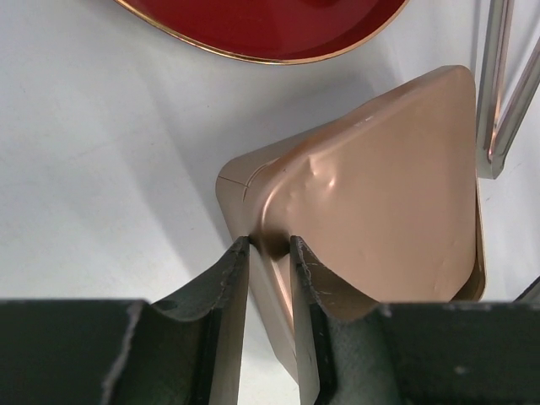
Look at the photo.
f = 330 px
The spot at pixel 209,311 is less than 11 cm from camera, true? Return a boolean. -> true
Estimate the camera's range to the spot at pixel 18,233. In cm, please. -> approx. 18.0 cm
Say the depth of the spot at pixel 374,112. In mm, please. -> approx. 180 mm
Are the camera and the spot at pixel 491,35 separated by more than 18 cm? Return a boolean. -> true
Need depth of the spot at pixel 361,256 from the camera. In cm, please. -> approx. 19.1 cm
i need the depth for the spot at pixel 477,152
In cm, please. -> approx. 32.6 cm
